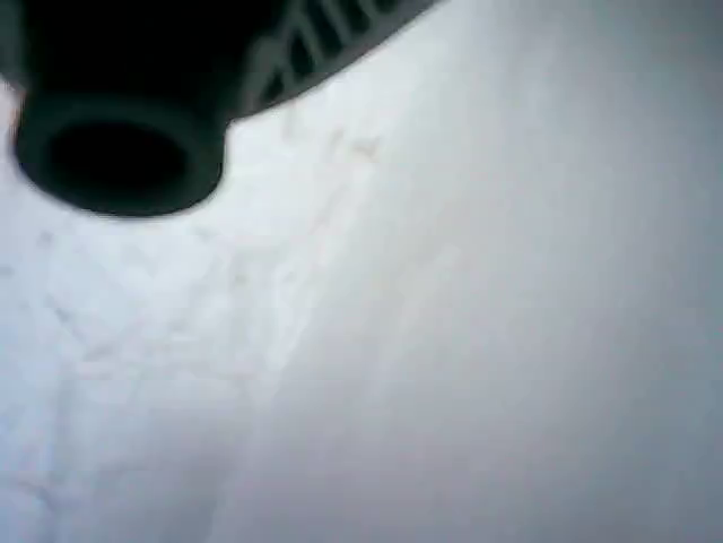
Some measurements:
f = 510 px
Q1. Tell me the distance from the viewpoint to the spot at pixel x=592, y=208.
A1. ~224 mm

